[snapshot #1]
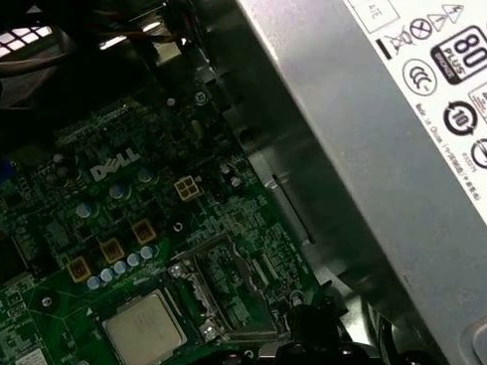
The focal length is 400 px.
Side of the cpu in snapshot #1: left.
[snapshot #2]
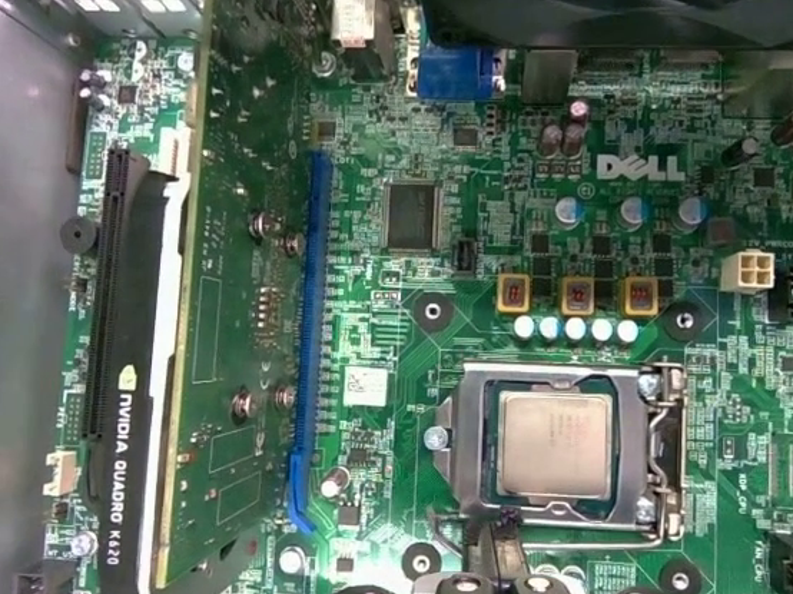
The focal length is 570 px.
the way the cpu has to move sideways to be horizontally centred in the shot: left.
